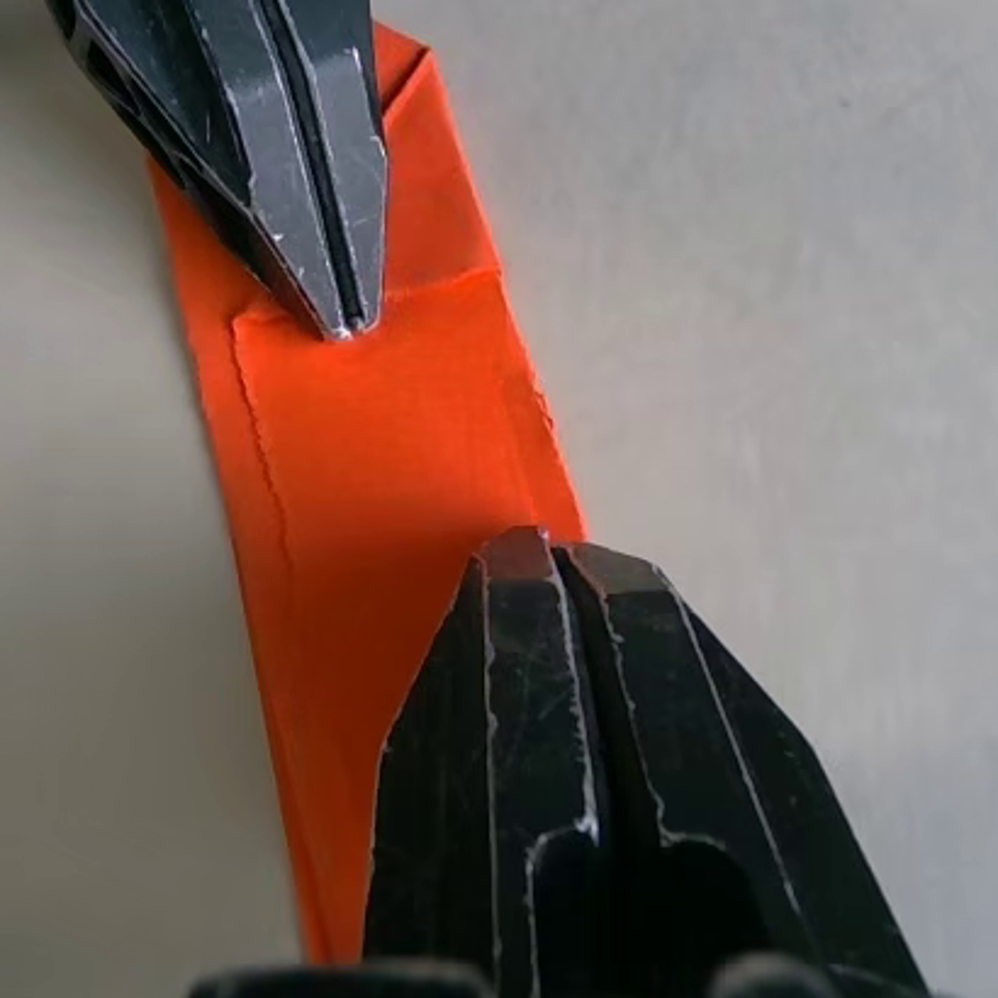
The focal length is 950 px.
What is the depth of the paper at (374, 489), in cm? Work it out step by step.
Real size ≈ 3.8 cm
Opposite edges: (226, 520), (560, 452)
Apparent size = sqrt((560 - 226)^2 + (520 - 452)^2) = 341 px
Distance from the camera = focal length * real size / apparent size = 950 * 3.8 / 341 = 10.6 cm
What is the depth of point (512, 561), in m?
0.093
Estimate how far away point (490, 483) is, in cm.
10.9
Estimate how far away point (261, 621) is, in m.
0.101
